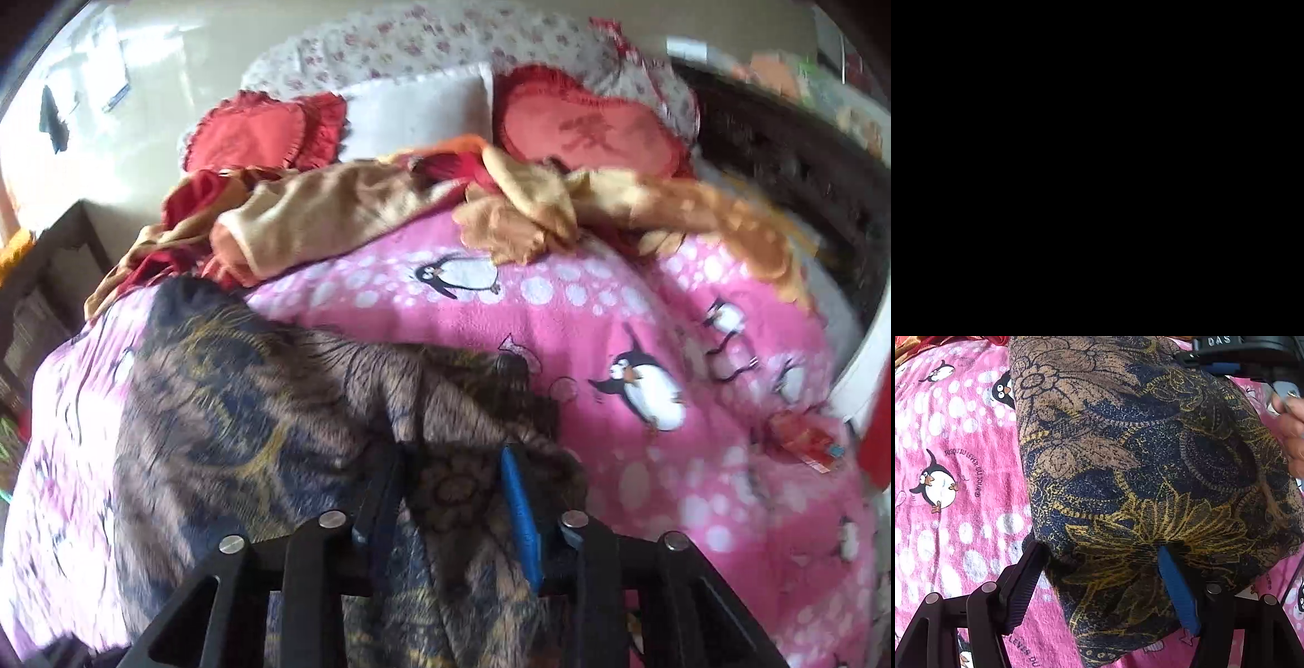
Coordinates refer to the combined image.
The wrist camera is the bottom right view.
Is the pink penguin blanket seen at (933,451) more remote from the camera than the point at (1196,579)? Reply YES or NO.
YES
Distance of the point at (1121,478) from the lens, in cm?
Its depth is about 11.1 centimeters.
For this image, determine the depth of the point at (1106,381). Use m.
Roughly 0.121 meters from the viewpoint.
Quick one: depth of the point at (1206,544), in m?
I'd estimate 0.117 meters.
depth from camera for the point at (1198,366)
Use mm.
147 millimeters or so.
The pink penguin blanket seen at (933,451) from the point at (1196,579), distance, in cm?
Roughly 20.6 centimeters.
